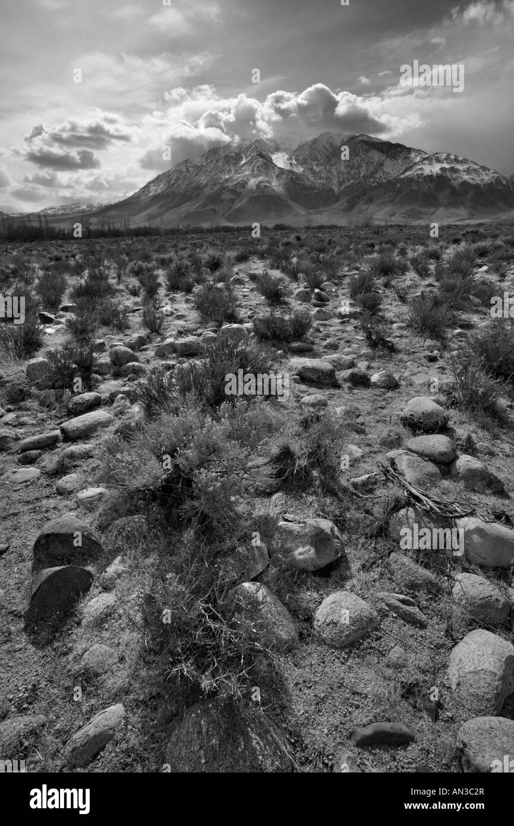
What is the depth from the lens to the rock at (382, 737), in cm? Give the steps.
Edge pixels: (350, 737), (414, 734)
Real span across the view ≈ 27.0 cm
Span in the image = √((414 − 350)² + (737 − 734)²) = 64 px
Focal length ≈ 410 px
Depth = focal length × real span ÷ span in the image = 410 × 27.0 ÷ 64 = 173.0 cm
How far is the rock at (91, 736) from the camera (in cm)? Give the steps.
Edge pixels: (123, 705), (67, 764)
Real span across the view ≈ 33.9 cm
Span in the image = √((123 − 67)² + (764 − 705)²) = 81 px
Depth = focal length × real span ÷ span in the image = 410 × 33.9 ÷ 81 = 171.6 cm
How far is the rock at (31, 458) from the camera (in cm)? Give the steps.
Edge pixels: (17, 457), (41, 455)
Real span across the view ≈ 22.1 cm
Span in the image = √((41 − 17)² + (457 − 455)²) = 24 px
Depth = focal length × real span ÷ span in the image = 410 × 22.1 ÷ 24 = 377.5 cm
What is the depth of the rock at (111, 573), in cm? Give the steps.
Edge pixels: (125, 557), (101, 589)
Real span across the view ≈ 23.5 cm
Span in the image = √((125 − 101)² + (589 − 557)²) = 40 px
Depth = focal length × real span ÷ span in the image = 410 × 23.5 ÷ 40 = 240.9 cm
